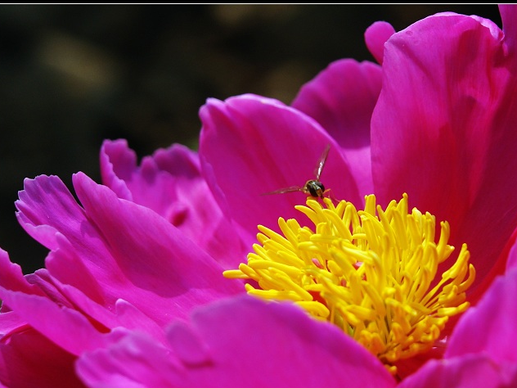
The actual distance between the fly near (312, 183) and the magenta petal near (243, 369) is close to 62 mm.
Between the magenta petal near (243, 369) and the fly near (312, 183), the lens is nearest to the magenta petal.
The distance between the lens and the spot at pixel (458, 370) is 145 mm.
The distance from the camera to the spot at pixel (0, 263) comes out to 179 mm.
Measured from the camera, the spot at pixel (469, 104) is 191 mm away.
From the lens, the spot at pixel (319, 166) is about 207 mm away.
